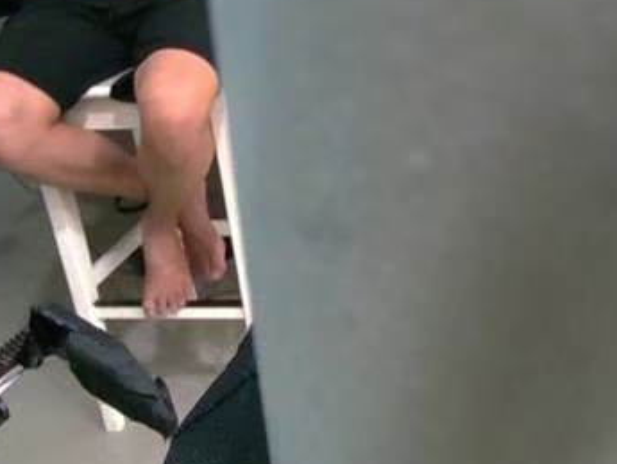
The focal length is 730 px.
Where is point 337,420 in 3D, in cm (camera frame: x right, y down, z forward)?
(0.2, 1.5, 5.9)

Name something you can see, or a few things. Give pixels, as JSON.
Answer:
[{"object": "white stool", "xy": [72, 246]}]

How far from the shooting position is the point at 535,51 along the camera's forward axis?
43 millimetres

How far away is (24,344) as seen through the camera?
27.5cm

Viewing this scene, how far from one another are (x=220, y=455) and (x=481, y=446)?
0.027 meters

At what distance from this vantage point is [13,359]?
0.272 m

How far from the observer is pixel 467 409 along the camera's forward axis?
52 mm

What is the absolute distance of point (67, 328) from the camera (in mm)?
270

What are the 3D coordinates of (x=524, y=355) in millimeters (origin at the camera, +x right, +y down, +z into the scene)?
(15, 9, 49)

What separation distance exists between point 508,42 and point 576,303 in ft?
0.059

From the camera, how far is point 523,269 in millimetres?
47

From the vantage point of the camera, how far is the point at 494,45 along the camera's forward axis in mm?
44

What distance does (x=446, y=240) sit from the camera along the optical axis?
0.048 meters
